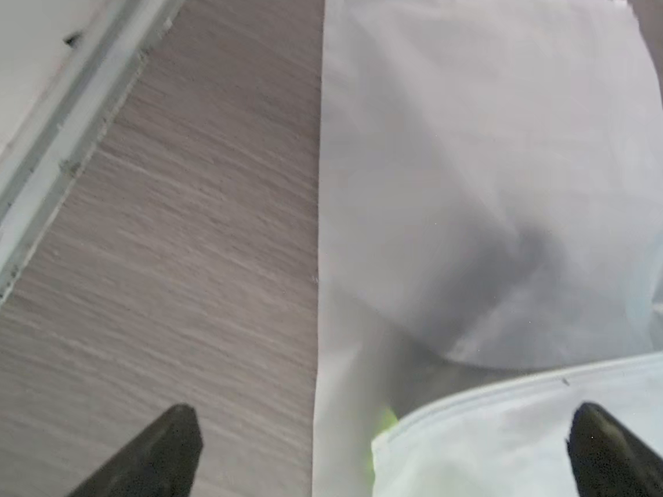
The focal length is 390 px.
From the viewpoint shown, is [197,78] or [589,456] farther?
[197,78]

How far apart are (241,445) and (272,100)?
0.611 ft

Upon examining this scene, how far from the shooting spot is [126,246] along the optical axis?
22.9 centimetres

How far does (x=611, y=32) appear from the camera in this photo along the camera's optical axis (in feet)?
0.894

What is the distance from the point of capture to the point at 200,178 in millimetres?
235

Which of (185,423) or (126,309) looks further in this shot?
(126,309)

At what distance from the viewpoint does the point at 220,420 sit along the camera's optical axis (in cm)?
23.0

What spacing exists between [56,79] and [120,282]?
0.166 m

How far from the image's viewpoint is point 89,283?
0.739 ft

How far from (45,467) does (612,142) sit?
388mm

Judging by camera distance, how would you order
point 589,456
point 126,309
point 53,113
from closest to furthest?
point 589,456, point 126,309, point 53,113

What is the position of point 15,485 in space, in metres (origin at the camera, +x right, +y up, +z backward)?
(-0.147, -0.103, -0.216)

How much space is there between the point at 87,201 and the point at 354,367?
0.171m

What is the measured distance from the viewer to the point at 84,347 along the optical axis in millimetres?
222

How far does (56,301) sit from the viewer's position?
0.223 meters

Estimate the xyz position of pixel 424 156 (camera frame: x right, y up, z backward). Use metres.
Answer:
(0.063, 0.057, -0.247)

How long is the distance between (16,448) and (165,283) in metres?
0.093

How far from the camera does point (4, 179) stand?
0.890 feet

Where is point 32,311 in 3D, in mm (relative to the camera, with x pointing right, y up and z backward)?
(-150, -28, -222)

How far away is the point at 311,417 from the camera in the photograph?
0.232 meters

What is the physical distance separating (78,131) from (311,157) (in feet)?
0.489

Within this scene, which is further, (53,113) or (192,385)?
(53,113)

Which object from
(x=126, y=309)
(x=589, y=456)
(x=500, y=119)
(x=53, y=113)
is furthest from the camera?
(x=53, y=113)
